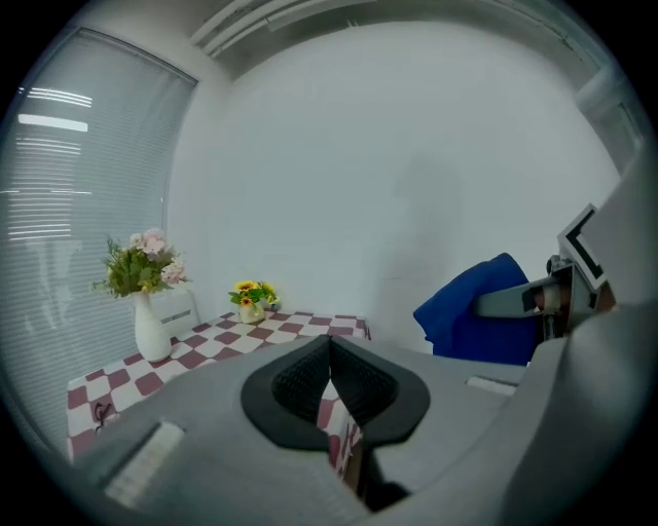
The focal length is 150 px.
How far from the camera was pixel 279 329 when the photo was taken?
50.8cm

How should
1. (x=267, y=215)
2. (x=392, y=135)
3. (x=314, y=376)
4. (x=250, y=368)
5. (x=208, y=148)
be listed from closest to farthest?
(x=250, y=368) < (x=314, y=376) < (x=392, y=135) < (x=267, y=215) < (x=208, y=148)

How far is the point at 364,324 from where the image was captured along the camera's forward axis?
544 mm

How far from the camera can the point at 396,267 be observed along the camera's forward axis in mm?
534

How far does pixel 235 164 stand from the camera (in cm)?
73.7

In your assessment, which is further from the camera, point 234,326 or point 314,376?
point 234,326

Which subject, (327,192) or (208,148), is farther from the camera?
(208,148)

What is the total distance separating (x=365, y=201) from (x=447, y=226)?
1.024ft

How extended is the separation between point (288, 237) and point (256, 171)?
0.415 m

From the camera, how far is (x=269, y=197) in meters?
0.674

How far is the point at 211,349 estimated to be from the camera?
13.85 inches

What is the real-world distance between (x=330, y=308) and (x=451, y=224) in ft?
1.850

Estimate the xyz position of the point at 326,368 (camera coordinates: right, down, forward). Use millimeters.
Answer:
(-2, 75, 95)

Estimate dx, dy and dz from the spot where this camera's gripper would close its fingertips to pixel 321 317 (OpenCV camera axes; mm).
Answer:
(-38, 176, 490)

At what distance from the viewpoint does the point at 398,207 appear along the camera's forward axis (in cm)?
51.3

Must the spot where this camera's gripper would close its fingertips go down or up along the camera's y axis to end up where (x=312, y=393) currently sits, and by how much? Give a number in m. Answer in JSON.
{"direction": "down", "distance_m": 0.030}

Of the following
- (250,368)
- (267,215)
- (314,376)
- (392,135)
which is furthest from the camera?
(267,215)

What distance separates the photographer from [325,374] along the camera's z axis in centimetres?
9.4

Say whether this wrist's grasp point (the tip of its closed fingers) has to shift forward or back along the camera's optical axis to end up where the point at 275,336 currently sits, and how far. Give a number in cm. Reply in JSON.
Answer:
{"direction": "forward", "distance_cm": 34.9}

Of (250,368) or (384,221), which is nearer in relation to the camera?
(250,368)

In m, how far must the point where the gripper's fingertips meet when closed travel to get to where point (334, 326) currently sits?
0.455

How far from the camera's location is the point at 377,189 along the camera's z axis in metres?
0.530

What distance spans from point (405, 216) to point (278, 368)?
57.6 centimetres

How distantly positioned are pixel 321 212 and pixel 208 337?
0.619 meters

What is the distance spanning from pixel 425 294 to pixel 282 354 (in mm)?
577

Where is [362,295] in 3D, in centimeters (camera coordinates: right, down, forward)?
(12.9, 13.2, 57.9)

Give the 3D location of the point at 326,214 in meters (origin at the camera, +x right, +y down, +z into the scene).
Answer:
(-0.009, -0.186, 0.598)
